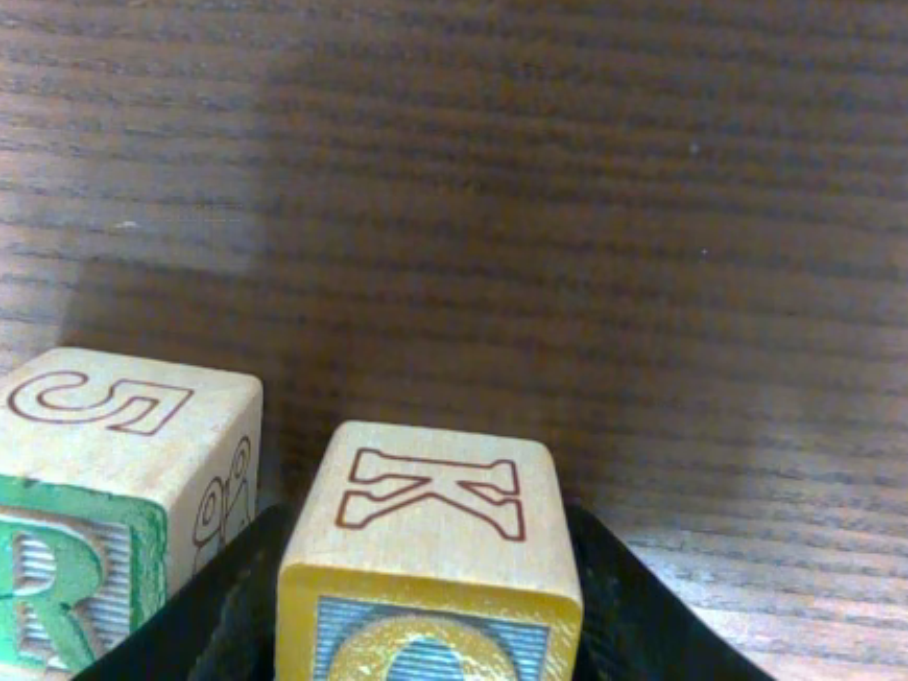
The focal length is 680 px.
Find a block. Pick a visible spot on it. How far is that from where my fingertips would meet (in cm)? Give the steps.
Where the fingertips would meet: at (411, 546), depth: about 9.5 cm
Block: at (428, 585), depth: about 6.5 cm
Forward = object depth - fingertip depth = 6.5 - 9.5 = -3.0 cm
Right of the fingertips: about 0.2 cm
Down from the fingertips: about -0.7 cm
Distance = sqrt(forward^2 + right^2 + down^2) = sqrt((-3.0)^2 + 0.2^2 + (-0.7)^2) = 3.1 cm
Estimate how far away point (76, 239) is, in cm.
8.9
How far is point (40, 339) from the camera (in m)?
0.09
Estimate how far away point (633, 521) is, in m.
0.09
